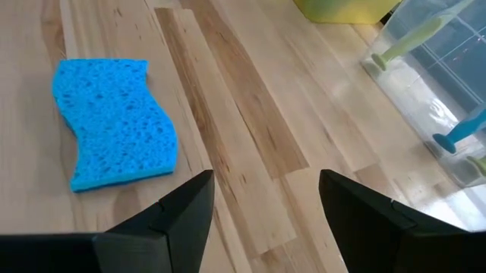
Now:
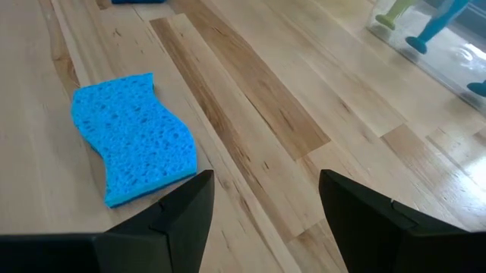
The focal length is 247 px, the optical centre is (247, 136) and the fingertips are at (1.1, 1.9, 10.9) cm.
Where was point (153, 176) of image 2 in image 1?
[128, 167]
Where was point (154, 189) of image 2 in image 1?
[126, 181]
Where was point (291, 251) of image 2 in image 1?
[253, 268]
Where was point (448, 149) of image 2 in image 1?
[410, 194]
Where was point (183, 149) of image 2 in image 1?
[165, 146]
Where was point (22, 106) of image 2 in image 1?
out of view
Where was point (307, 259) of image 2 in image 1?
out of view
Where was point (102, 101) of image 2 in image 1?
[89, 78]
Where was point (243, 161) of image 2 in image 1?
[222, 170]
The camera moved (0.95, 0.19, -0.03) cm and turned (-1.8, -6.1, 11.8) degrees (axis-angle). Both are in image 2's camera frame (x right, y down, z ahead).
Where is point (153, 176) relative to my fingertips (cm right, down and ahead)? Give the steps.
Match in image 1: (128, 167)
Lens distortion: small
Without the rotation = (128, 167) rotated by (1.8, 6.1, -11.8) degrees = (167, 178)
Shift in x = 167 - 153 = 14 px
Pixels from centre = 167 - 247 = -80 px
Depth = (focal length * move right - pixels from centre * move ahead) / shift = (247 * 0.95 - (-80) * (-0.03)) / 14 = (234.65 - 2.4) / 14 = 232.25 / 14 = 16.6 cm
Right of the camera = (x - centre x) * depth / focal length = (153 - 247) * 16.6 / 247 = -6.3 cm
Down from the camera = (y - centre y) * depth / focal length = (176 - 136) * 16.6 / 247 = 2.7 cm
Offset = (right, down, depth) - fingertips = (-6.3, 2.7, 16.6) - (1.1, 1.9, 10.9) = (-7.4, 0.8, 5.7) cm
Would the fingertips close on that exact spot? no
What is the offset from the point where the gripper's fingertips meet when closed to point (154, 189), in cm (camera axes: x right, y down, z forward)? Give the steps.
Match in image 1: (126, 181)
Lens distortion: small
Without the rotation = (126, 181) rotated by (1.8, 6.1, -11.8) degrees = (168, 191)
Shift in x = 168 - 154 = 14 px
Pixels from centre = 168 - 247 = -79 px
Depth = (focal length * move right - pixels from centre * move ahead) / shift = (247 * 0.95 - (-79) * (-0.03)) / 14 = (234.65 - 2.37) / 14 = 232.28 / 14 = 16.6 cm
Right of the camera = (x - centre x) * depth / focal length = (154 - 247) * 16.6 / 247 = -6.3 cm
Down from the camera = (y - centre y) * depth / focal length = (189 - 136) * 16.6 / 247 = 3.6 cm
Offset = (right, down, depth) - fingertips = (-6.3, 3.6, 16.6) - (1.1, 1.9, 10.9) = (-7.4, 1.7, 5.7) cm
Would the fingertips close on that exact spot? no
